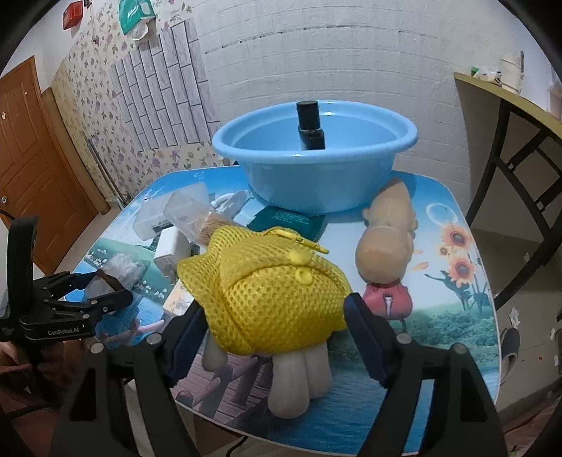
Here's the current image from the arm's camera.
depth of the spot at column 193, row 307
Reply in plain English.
The depth is 9.2 cm.
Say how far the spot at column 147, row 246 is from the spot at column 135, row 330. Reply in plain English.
Somewhere around 12.9 cm.
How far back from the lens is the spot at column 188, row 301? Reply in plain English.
The spot at column 188, row 301 sits about 16.3 cm away.
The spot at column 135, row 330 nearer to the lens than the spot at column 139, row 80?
Yep
